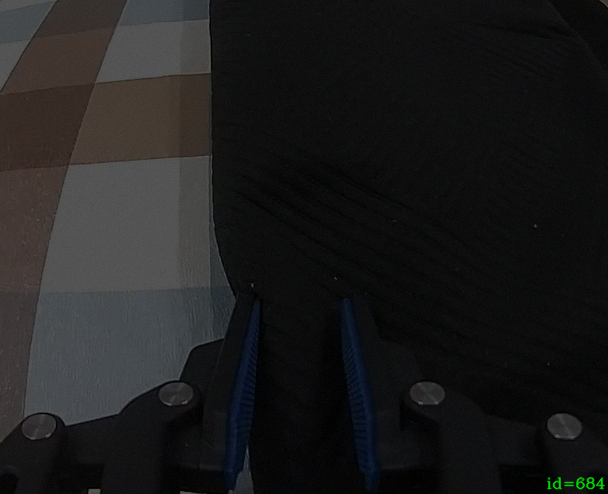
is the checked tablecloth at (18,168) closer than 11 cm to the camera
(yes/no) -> No
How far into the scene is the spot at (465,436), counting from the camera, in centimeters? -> Roughly 6.9 cm
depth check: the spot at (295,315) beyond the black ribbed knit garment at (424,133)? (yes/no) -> No
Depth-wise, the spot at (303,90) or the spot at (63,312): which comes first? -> The spot at (63,312)
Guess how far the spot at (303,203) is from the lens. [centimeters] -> Roughly 16.4 cm
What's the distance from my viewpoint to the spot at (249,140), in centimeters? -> Roughly 17.8 cm
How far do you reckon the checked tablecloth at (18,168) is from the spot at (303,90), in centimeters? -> Roughly 14.5 cm
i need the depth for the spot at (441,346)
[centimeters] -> Roughly 14.1 cm
